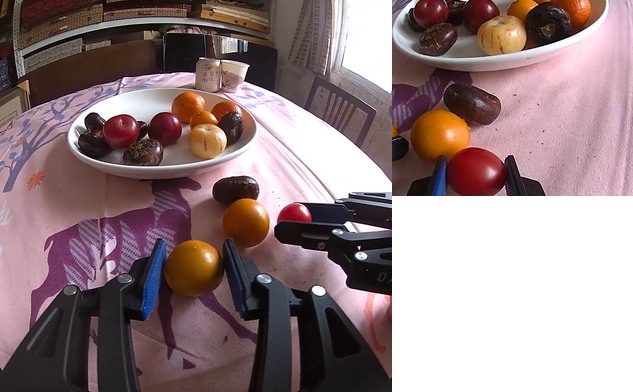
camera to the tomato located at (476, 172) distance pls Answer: The depth is 4.0 inches.
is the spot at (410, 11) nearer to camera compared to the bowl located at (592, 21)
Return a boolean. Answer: False
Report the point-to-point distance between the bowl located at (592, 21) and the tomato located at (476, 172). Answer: About 6.5 inches apart.
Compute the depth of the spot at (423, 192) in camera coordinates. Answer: I'd say 3.2 inches.
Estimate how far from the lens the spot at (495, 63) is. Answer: 6.2 inches from the camera.
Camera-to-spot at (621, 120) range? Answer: 5.8 inches from the camera.
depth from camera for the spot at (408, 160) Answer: About 5.8 inches.
